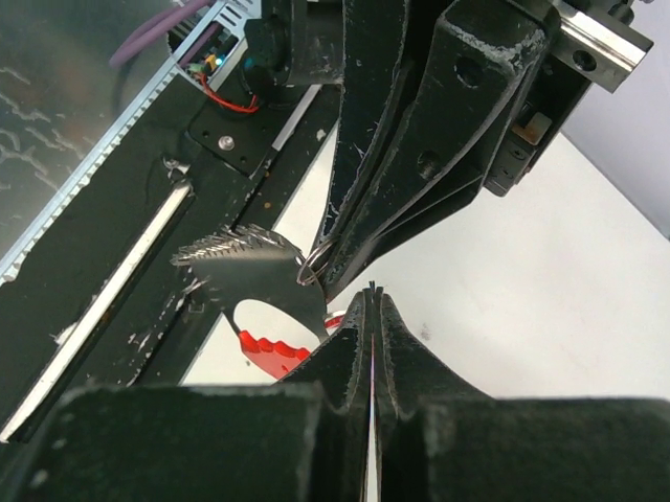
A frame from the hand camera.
1. Of the two, the point at <415, 312> and the point at <653, 372>, which one is farther back?
point at <653, 372>
2. How much distance separates the camera from the point at <50, 235>? Answer in inches. Digits only.
14.8
3. Quick sanity check: the point at <332, 279> more than 4 in out from the camera? (yes/no)
yes
